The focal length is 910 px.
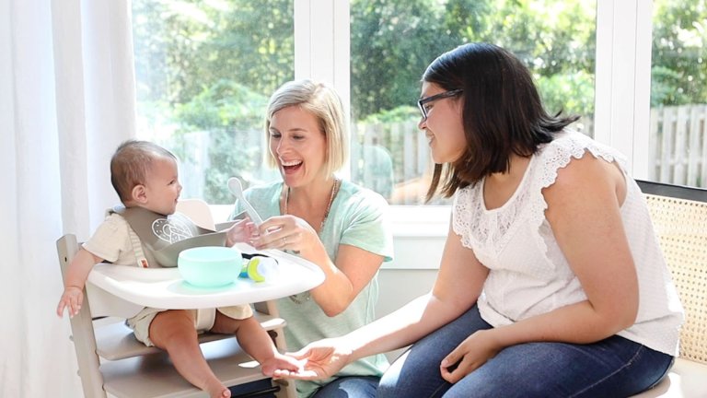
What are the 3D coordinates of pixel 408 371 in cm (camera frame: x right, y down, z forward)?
(10, 33, 171)

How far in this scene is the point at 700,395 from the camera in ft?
5.38

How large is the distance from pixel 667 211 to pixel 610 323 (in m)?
0.50

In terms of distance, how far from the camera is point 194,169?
8.16ft

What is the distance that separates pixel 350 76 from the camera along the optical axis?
2.44 meters

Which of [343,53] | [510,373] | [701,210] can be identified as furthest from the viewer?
[343,53]

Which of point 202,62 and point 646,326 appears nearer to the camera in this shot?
point 646,326

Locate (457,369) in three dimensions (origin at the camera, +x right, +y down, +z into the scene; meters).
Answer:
(0.19, 0.31, 1.65)

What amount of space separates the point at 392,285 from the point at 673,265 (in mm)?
744

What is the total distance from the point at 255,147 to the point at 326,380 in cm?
76

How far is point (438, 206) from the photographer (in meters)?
2.52

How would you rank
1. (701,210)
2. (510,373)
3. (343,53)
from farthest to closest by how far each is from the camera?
(343,53)
(701,210)
(510,373)

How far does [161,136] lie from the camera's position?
247 cm

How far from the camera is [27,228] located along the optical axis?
2.16m

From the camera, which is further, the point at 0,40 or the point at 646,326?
the point at 0,40

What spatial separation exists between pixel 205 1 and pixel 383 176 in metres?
0.67

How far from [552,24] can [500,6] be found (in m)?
0.15

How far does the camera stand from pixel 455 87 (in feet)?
5.40

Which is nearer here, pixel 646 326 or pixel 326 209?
pixel 646 326

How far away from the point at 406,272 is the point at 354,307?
328 millimetres

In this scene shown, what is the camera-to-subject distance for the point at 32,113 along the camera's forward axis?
214 centimetres

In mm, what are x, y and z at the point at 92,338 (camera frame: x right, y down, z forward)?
(-495, 264, 1716)

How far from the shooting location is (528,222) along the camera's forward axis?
5.25 feet
